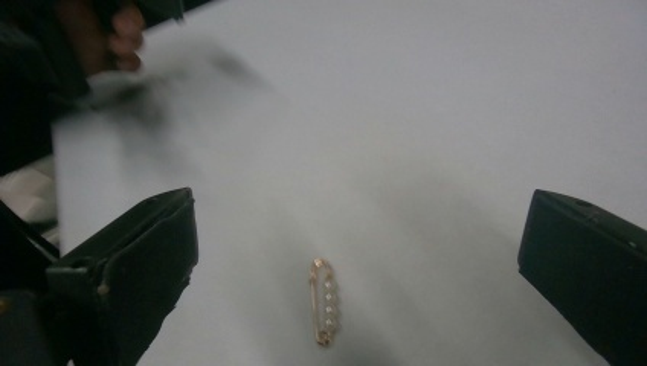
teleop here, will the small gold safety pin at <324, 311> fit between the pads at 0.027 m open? yes
